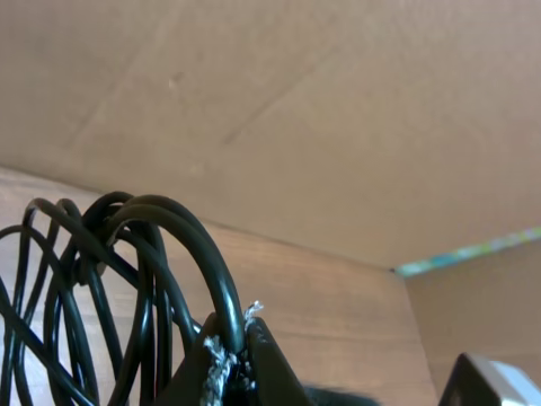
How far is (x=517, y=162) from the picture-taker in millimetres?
556

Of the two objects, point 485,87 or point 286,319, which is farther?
point 286,319

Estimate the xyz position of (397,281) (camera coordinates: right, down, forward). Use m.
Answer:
(0.327, 0.204, 0.978)

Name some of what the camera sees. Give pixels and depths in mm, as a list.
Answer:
- plain brown cardboard wall (333, 113): 411 mm

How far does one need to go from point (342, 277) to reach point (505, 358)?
1.240 feet

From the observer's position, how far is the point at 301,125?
42.4 cm

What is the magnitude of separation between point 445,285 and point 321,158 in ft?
2.048

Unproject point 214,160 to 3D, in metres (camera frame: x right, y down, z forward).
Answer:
(-0.071, -0.053, 0.458)

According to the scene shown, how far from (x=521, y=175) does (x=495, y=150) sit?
111 mm

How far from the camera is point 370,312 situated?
826 mm

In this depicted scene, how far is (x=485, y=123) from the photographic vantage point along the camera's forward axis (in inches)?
18.15

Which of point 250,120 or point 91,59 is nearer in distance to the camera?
point 91,59

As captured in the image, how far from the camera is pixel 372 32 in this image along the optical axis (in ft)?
1.064

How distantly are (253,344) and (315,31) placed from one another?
0.984 feet

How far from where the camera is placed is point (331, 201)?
1.951ft

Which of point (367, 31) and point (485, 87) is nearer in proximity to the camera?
point (367, 31)

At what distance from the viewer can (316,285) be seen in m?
0.732

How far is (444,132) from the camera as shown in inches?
18.41
